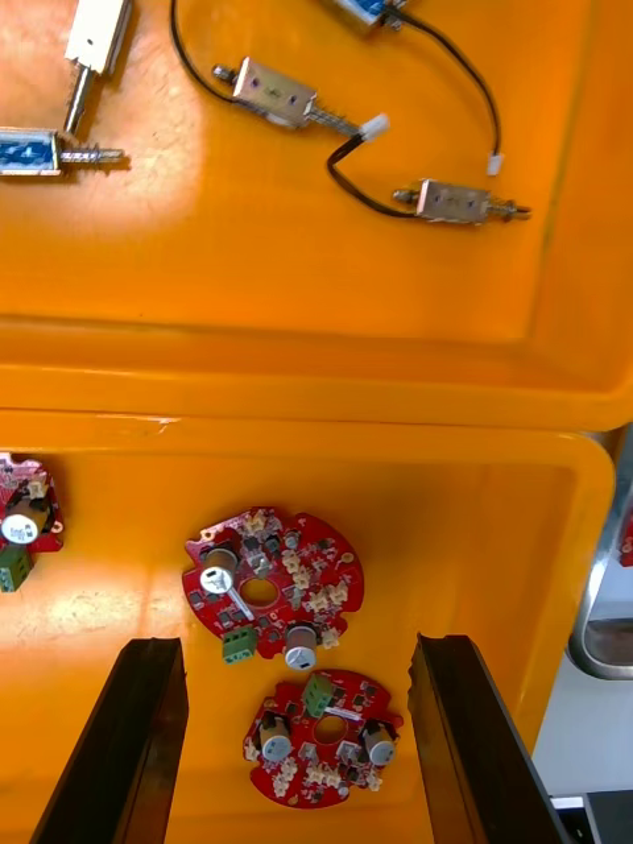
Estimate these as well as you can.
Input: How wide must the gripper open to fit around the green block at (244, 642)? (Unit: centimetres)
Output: 1.7 cm
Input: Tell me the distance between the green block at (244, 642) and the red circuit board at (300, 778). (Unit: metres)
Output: 0.105 m
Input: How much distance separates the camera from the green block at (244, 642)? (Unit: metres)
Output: 0.264 m
